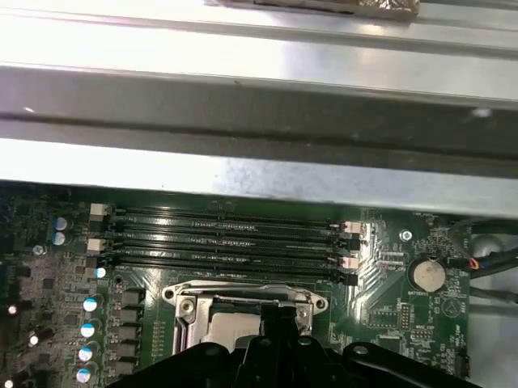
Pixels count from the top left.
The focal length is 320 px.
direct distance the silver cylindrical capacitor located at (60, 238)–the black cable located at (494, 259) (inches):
10.9
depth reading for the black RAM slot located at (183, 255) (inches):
7.8
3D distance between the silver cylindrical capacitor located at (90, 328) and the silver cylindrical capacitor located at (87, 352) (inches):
0.6
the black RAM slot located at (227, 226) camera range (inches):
7.8
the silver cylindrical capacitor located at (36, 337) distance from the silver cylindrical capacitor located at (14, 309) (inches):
0.8
